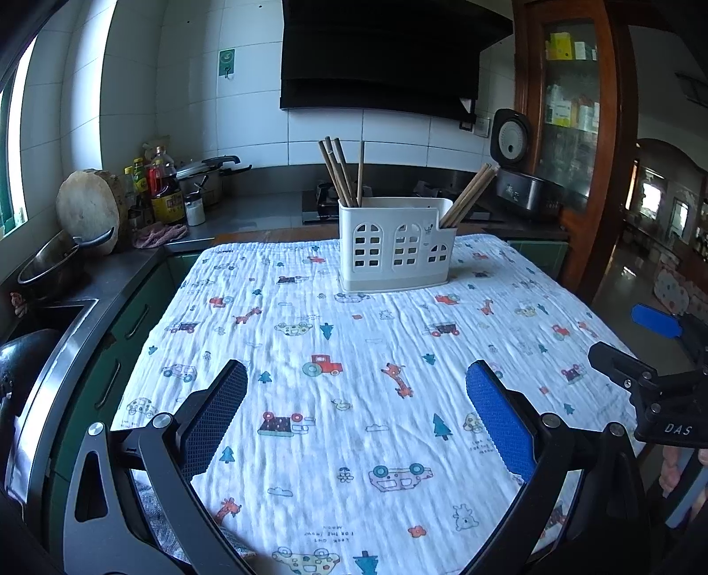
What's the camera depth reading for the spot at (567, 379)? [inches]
10.8 inches.
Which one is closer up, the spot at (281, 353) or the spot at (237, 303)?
The spot at (281, 353).
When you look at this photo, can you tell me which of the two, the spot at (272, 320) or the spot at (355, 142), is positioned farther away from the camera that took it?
The spot at (355, 142).
